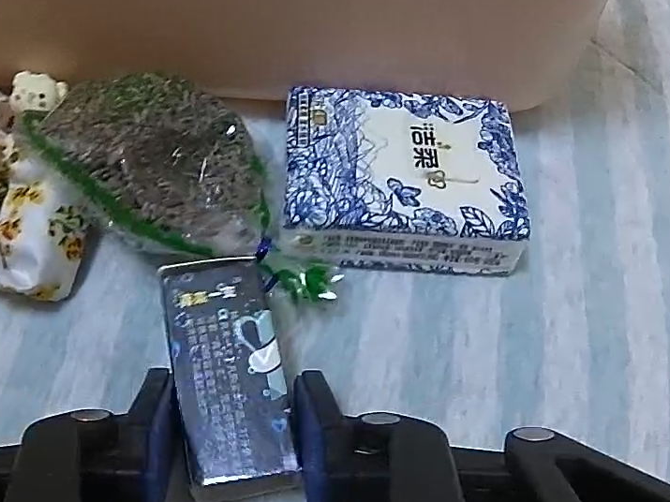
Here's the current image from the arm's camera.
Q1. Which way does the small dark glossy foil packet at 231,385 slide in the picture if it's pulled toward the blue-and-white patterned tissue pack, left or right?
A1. Right.

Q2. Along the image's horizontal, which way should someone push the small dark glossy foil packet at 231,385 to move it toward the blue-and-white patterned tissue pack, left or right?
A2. Right.

